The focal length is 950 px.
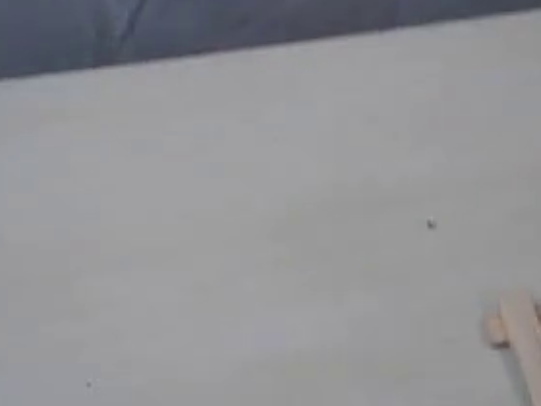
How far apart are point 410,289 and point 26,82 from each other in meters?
0.310

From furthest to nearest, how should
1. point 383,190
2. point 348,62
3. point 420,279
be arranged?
point 348,62
point 383,190
point 420,279

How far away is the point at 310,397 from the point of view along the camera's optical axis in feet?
1.600

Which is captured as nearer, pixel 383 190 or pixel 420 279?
pixel 420 279

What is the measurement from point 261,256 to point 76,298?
4.26 inches

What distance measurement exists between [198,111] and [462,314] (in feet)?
0.775

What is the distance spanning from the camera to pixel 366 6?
86.5 centimetres

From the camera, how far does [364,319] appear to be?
1.719 ft

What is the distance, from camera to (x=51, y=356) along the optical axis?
1.658 ft

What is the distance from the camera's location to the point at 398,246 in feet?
1.852

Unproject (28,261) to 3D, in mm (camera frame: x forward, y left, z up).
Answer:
(553, 139, -34)

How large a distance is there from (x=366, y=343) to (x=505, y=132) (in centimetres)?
20.8

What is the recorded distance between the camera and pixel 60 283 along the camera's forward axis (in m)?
0.541

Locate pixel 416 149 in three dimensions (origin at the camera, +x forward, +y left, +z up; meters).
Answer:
(0.627, -0.097, 0.035)

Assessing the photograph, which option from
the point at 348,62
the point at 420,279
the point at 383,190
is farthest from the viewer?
the point at 348,62

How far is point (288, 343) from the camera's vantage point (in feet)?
1.682

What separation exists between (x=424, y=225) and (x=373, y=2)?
1.130 ft

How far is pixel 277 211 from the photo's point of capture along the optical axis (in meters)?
0.584

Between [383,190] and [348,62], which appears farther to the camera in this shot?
[348,62]

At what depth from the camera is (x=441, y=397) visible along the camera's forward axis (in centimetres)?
48.8

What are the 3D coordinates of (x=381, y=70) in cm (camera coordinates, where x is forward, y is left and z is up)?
(68.7, -8.0, 9.5)

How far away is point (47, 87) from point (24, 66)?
0.195 m
